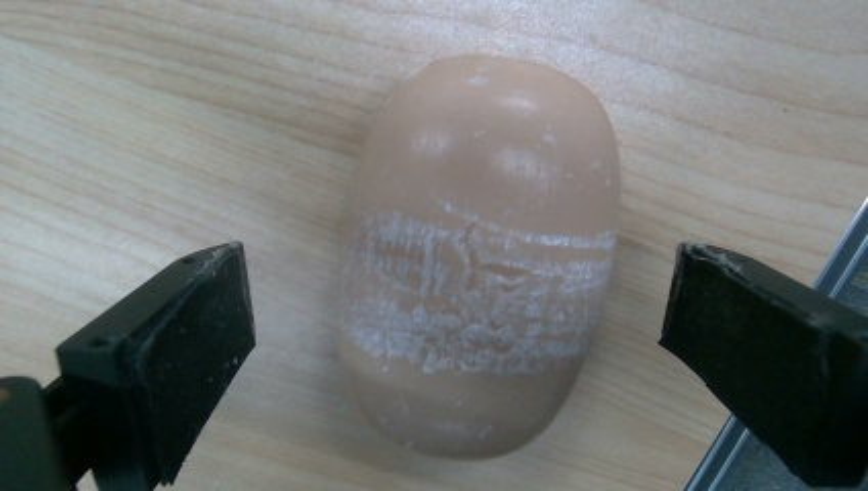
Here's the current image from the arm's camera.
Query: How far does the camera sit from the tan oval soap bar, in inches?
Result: approximately 3.3 inches
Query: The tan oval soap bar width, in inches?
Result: approximately 2.1 inches
